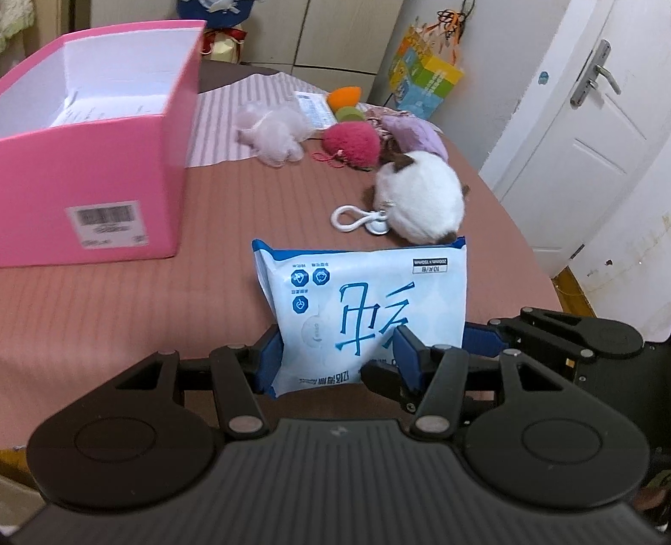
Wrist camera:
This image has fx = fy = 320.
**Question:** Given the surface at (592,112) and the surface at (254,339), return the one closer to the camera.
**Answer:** The surface at (254,339)

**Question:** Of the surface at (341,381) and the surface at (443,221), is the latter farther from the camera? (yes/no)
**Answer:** Yes

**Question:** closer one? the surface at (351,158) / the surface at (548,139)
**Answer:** The surface at (351,158)

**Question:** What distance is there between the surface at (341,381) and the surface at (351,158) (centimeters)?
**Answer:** 24.3 cm

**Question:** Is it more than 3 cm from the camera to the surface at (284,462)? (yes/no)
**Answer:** Yes

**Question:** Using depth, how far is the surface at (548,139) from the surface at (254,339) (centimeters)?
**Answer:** 87.4 cm

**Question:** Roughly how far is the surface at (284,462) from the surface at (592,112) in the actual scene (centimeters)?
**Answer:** 102.7 cm

